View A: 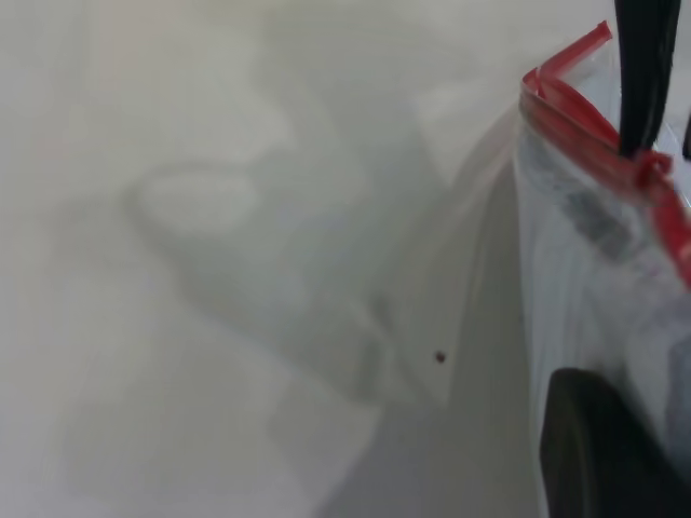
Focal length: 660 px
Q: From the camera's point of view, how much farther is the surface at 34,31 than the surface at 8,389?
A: Something like 90 mm.
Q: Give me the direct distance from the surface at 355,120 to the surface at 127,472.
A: Roughly 185 mm in a straight line.
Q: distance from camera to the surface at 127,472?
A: 211 mm from the camera.
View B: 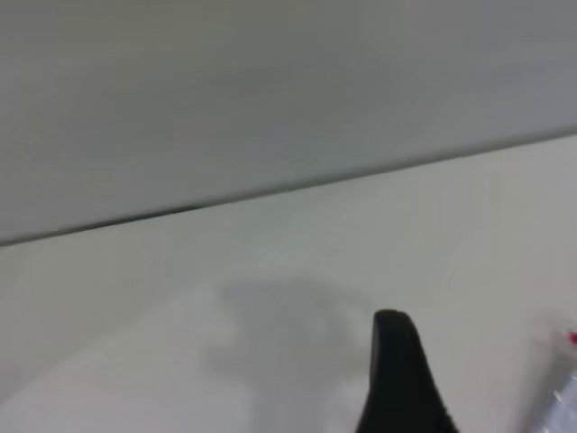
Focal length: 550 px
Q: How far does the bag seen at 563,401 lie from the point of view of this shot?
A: The bag seen at 563,401 sits about 511 mm away.
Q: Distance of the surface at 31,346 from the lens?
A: It's about 557 mm away.
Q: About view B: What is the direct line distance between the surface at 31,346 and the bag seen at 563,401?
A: About 513 mm apart.
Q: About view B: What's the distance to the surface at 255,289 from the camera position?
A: Around 560 mm.
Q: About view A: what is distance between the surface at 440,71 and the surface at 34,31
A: I get 196 mm.
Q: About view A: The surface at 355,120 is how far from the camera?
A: Somewhere near 315 mm.
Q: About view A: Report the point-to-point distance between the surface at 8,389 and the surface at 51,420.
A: roughly 18 mm
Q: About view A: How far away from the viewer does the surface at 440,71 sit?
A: The depth is 346 mm.
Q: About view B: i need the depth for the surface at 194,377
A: About 540 mm.
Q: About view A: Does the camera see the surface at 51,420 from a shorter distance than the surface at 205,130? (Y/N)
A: Y
